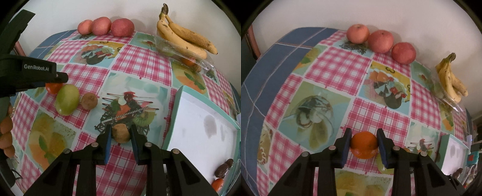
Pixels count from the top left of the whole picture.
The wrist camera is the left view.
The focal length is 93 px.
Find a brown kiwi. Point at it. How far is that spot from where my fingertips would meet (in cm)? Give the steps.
Where the fingertips would meet: pixel (120, 129), depth: about 12.9 cm
Brown kiwi: pixel (121, 133), depth: about 10.6 cm
Ahead = object depth - fingertip depth = 10.6 - 12.9 = -2.3 cm
Right of the fingertips: about 0.0 cm
Down from the fingertips: about -0.1 cm
Distance = sqrt(ahead^2 + right^2 + down^2) = sqrt((-2.3)^2 + 0.0^2 + (-0.1)^2) = 2.3 cm
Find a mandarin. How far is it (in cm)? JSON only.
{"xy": [52, 88], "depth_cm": 13.0}
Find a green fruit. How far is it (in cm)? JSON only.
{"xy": [67, 99], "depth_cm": 11.8}
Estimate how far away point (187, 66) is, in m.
0.196
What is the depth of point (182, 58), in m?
0.190
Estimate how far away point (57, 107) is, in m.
0.120
